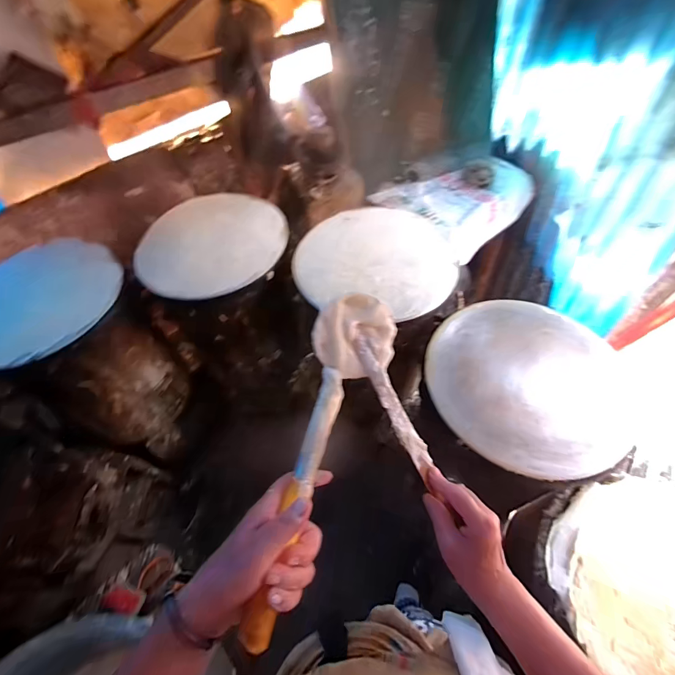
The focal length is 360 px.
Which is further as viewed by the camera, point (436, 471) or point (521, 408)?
point (521, 408)

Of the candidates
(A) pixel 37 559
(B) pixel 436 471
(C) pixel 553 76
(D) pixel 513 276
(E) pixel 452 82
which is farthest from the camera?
(D) pixel 513 276

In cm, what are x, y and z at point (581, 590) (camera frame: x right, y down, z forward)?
(40.0, 41.5, 59.6)

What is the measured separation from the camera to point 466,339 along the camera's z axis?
2.428 ft

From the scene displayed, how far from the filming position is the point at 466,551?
386 mm

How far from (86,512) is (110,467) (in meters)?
0.24

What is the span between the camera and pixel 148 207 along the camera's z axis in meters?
1.17

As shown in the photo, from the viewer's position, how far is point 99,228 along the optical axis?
1.15m

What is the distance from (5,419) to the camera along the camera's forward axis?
3.361 feet

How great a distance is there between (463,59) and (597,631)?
1.42 metres

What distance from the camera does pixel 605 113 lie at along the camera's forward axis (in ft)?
3.11

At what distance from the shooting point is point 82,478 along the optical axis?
0.87 m

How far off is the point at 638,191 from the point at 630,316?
0.42 meters

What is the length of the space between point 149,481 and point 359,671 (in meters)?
1.07

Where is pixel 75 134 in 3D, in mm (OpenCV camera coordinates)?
(-679, -527, 937)

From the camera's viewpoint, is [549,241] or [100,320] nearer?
[100,320]

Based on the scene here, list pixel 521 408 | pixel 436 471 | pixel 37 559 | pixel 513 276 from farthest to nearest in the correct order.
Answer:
pixel 513 276 → pixel 37 559 → pixel 521 408 → pixel 436 471

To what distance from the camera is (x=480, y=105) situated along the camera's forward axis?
118.7 cm

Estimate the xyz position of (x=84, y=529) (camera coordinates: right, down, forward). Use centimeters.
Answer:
(-57.0, 43.3, 81.7)

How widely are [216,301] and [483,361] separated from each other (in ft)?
2.02

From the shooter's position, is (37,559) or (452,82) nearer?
(37,559)

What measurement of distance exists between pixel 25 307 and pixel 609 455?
1234 mm

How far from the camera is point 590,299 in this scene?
1.26m
